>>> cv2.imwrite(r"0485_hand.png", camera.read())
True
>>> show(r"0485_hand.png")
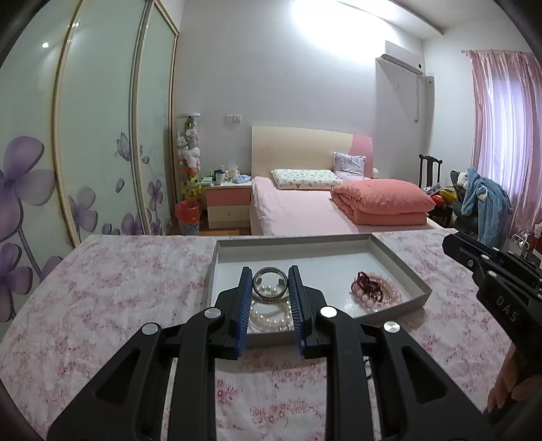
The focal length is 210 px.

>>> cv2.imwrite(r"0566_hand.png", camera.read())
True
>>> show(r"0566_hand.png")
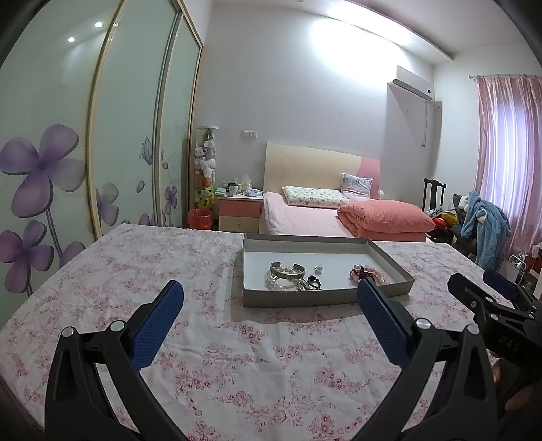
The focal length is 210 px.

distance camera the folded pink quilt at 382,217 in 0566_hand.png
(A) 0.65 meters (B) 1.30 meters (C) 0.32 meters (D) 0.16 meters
B
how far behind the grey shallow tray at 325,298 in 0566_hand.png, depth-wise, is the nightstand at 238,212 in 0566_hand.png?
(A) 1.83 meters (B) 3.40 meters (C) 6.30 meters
A
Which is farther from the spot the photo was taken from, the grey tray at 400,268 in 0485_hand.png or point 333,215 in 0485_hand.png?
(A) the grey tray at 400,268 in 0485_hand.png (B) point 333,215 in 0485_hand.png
B
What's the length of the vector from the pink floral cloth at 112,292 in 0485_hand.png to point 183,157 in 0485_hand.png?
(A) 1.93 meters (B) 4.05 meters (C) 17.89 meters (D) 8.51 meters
A
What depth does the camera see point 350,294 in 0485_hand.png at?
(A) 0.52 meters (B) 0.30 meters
B
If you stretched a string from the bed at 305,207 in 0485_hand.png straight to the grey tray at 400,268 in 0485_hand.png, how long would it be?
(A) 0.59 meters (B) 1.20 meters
B
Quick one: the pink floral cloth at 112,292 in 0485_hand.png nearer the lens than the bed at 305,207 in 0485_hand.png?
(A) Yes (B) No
A
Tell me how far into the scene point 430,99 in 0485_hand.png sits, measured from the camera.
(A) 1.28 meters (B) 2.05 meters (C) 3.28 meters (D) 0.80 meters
B
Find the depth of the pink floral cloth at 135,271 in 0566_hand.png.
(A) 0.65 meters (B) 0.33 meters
B
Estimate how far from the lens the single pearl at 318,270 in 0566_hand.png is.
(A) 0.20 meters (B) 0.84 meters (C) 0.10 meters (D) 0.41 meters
D
